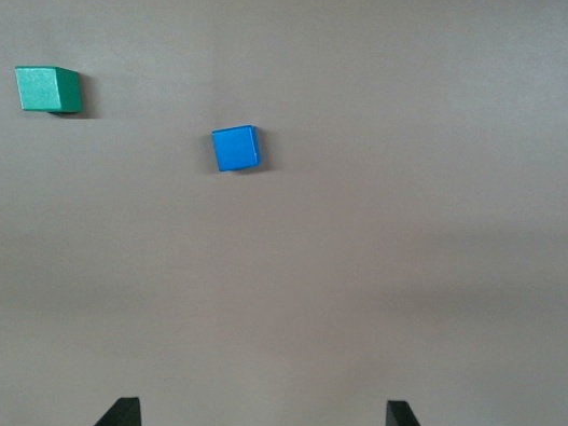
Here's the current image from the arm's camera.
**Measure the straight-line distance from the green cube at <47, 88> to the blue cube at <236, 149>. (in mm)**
233

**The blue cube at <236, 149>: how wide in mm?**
53

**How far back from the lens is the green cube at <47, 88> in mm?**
493

